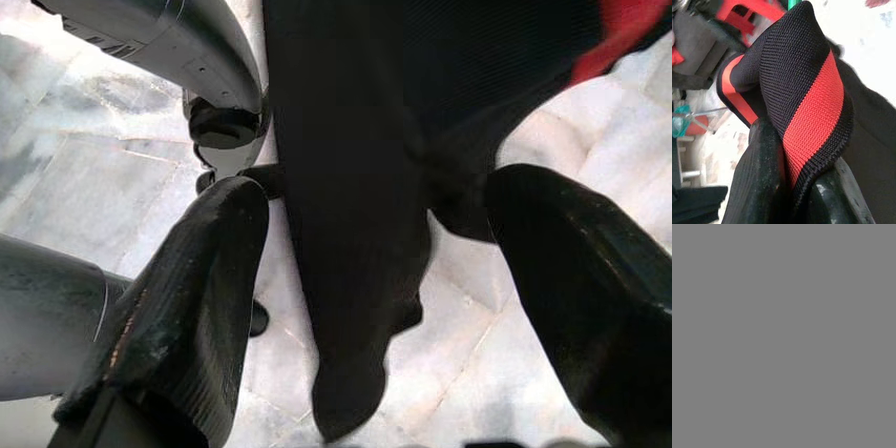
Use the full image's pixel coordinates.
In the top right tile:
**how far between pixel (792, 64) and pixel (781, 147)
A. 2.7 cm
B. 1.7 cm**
A

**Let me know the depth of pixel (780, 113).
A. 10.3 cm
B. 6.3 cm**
B

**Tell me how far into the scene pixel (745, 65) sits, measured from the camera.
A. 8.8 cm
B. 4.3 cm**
A

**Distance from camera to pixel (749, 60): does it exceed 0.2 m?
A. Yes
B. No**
B

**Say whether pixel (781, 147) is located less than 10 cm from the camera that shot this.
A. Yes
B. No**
A

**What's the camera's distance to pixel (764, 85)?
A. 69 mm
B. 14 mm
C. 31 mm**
A

